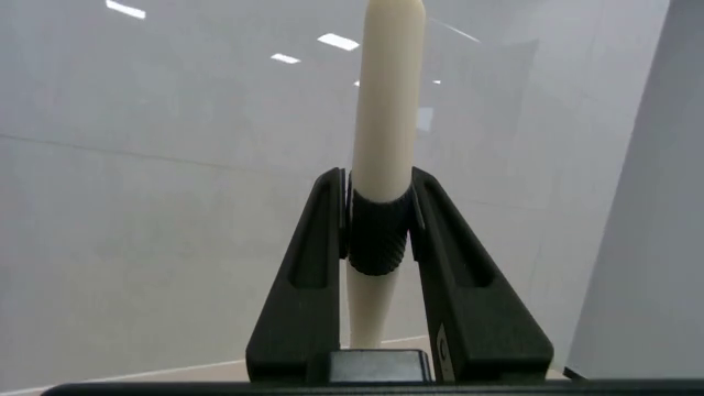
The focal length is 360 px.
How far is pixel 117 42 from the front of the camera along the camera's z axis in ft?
1.69

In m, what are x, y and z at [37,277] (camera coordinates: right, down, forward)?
(-0.480, 0.111, 0.548)

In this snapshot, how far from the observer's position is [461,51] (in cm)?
71.6

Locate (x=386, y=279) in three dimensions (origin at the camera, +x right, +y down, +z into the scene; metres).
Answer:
(0.011, 0.024, 0.117)

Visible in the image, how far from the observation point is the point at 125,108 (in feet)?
1.81

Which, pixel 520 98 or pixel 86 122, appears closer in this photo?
pixel 86 122

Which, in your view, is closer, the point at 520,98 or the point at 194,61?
the point at 194,61

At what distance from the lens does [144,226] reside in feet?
1.99

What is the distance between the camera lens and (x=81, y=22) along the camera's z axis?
0.48m

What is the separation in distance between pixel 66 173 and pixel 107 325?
10.34 inches

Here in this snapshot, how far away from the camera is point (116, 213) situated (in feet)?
1.90

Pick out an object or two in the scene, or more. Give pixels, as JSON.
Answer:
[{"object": "knife", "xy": [391, 89]}]

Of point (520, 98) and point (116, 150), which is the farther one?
point (520, 98)

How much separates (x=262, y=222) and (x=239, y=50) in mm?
313

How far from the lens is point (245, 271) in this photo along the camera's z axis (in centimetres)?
72.0

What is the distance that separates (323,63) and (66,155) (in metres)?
0.43

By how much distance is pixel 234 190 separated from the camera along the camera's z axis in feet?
2.19

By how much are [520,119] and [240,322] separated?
0.78 meters
